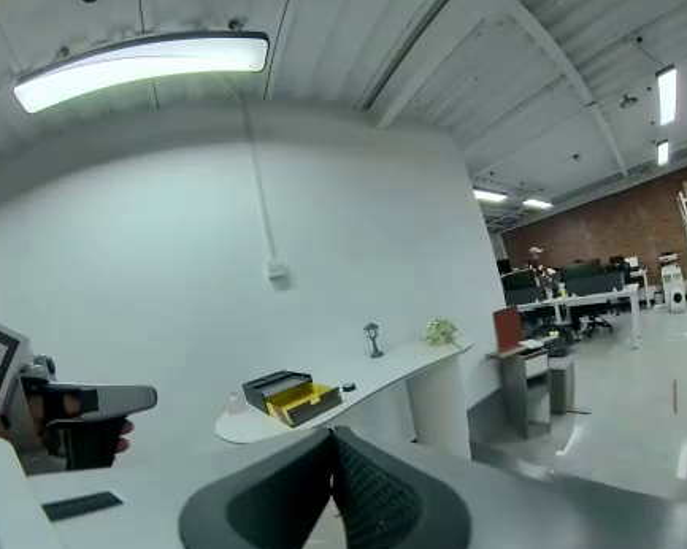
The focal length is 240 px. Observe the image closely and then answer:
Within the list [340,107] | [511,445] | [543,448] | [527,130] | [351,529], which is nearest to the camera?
[351,529]

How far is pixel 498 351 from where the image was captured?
1.737 m

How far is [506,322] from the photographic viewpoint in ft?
6.617

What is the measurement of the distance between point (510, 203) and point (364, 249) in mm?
4747

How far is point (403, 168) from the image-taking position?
6.320ft

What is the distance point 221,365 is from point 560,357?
12.279 ft

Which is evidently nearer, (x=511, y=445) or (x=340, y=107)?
(x=511, y=445)

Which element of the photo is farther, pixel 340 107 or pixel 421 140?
pixel 421 140

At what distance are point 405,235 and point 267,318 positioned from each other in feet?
3.686

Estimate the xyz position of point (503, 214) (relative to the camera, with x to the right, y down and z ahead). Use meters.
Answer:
(3.535, -1.412, 4.796)

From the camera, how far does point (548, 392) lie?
4.586ft

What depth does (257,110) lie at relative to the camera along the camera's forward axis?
1514 mm

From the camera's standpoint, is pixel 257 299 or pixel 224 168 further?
pixel 224 168

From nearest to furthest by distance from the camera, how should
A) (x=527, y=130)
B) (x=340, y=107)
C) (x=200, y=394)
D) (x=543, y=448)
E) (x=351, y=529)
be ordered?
(x=351, y=529)
(x=200, y=394)
(x=543, y=448)
(x=340, y=107)
(x=527, y=130)

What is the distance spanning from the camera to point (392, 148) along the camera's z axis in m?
1.944

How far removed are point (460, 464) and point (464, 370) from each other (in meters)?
1.963

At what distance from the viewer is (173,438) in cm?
83.3

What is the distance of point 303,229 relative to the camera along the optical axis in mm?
1412

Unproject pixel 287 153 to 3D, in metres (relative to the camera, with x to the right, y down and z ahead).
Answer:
(-0.358, -0.807, 1.511)

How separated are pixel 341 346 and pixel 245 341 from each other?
53.4 centimetres

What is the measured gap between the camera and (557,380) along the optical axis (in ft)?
5.063

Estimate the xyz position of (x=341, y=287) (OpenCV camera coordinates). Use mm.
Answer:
(-9, 79, 1414)

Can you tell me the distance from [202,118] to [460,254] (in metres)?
2.188
